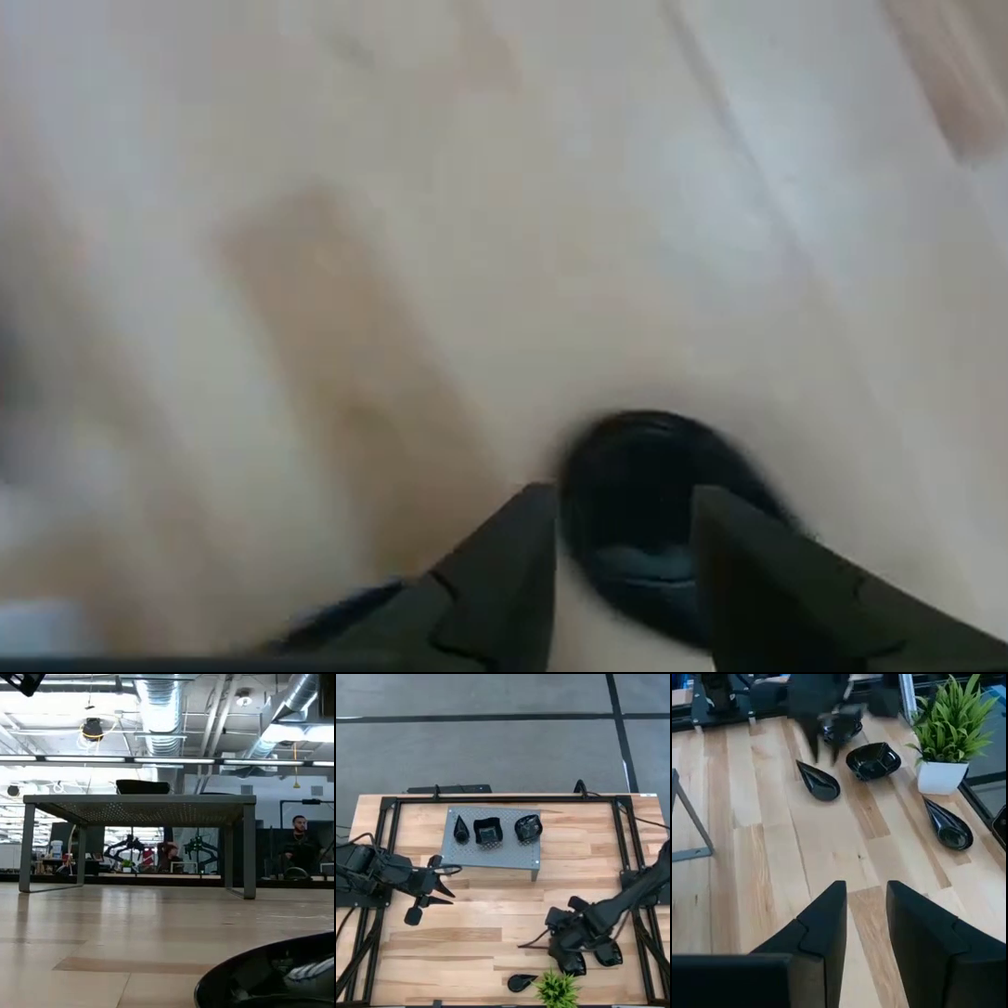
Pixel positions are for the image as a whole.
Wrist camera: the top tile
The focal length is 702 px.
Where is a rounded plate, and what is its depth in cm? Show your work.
Pixel: (648, 515)
Edges: (599, 595), (723, 440)
Apparent span = √((723 - 599)² + (595 - 440)²) = 198 px
Physical span ≈ 5.1 cm
Depth = focal length × physical span / apparent span = 702 × 5.1 / 198 = 18.1 cm
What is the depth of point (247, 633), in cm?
19.5
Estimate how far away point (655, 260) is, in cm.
18.2
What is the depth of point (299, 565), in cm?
19.3
